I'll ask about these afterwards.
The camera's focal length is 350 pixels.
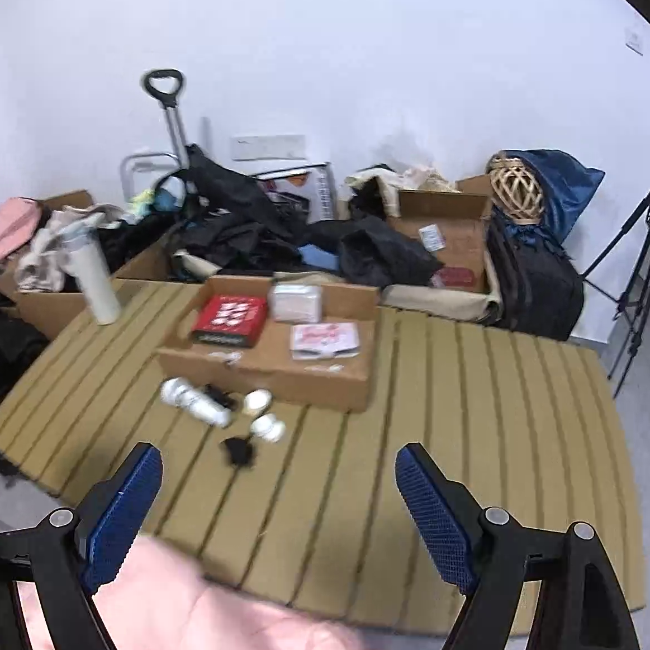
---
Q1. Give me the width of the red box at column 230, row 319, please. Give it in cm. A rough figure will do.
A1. 12cm

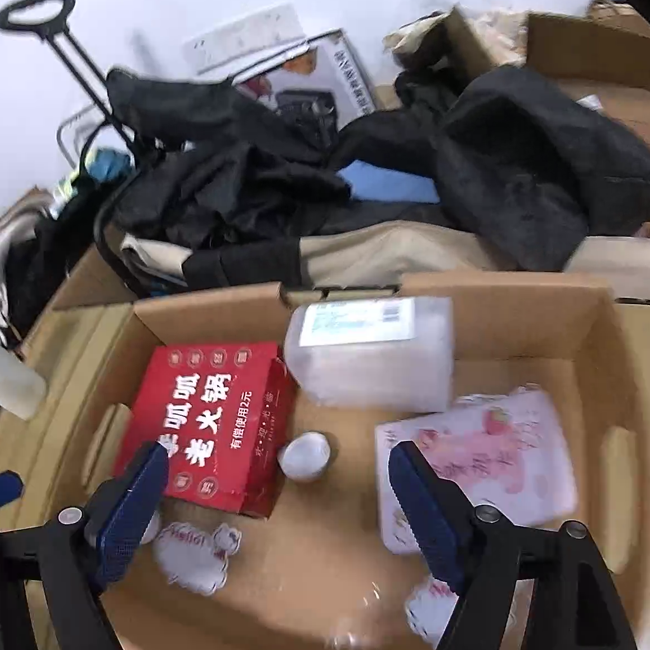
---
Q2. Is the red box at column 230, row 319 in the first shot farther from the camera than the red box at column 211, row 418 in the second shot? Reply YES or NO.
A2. YES

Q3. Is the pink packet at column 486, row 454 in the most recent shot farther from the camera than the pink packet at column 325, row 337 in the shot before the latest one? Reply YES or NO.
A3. NO

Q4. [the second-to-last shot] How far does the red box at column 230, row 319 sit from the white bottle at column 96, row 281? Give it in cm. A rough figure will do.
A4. 29cm

